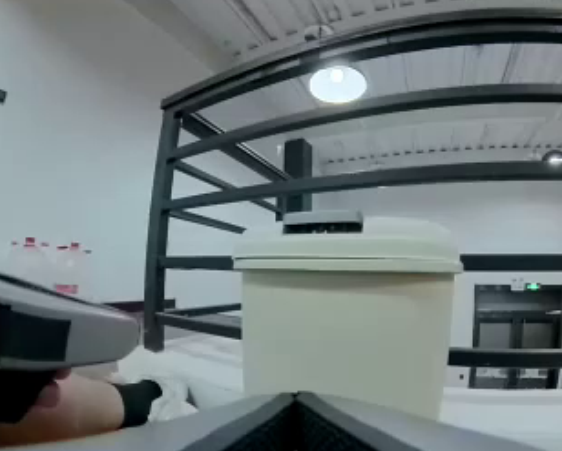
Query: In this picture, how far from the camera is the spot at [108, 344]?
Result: 4.7 inches
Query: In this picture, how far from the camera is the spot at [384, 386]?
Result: 6.7 inches
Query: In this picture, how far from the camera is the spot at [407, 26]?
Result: 21.7 inches
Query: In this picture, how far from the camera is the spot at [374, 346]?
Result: 6.9 inches
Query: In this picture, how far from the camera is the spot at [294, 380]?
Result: 7.8 inches
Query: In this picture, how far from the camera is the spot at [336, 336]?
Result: 7.4 inches
